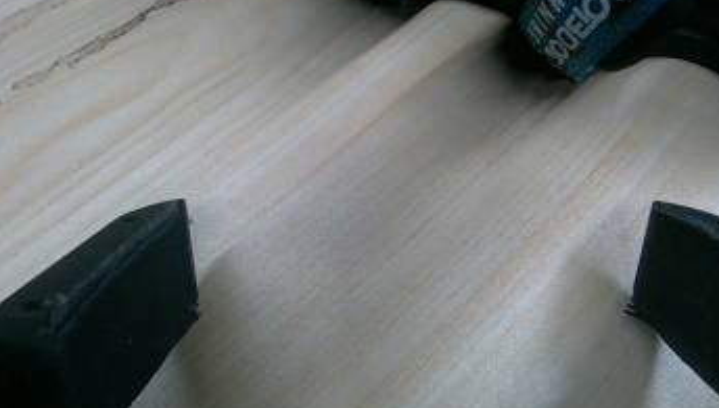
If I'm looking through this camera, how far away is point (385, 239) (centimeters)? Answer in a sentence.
Its depth is about 11.0 centimeters.

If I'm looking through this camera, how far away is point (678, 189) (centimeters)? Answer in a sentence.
Its depth is about 11.2 centimeters.

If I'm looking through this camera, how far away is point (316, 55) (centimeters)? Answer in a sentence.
Its depth is about 13.3 centimeters.

